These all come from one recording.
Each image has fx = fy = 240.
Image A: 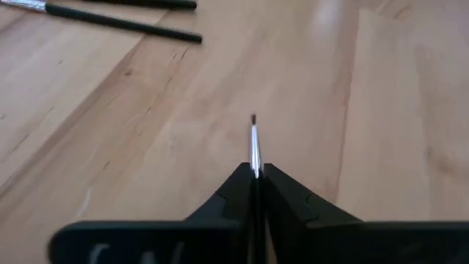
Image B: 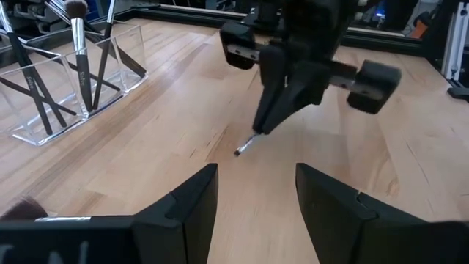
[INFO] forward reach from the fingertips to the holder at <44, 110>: 5.5 inches
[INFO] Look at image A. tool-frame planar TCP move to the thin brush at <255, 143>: left by 0.0 inches, up by 0.4 inches
